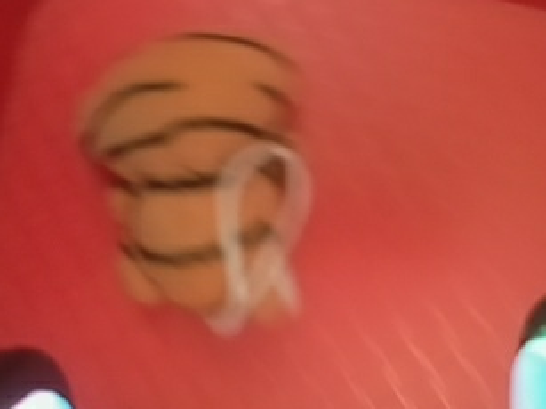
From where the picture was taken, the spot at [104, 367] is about 14.5 cm away.
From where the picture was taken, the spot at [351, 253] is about 14.6 cm away.
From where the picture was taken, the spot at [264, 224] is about 11.3 cm away.
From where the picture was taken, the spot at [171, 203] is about 11.2 cm away.
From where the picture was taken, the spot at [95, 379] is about 14.5 cm away.
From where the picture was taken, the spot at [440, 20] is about 14.8 cm away.
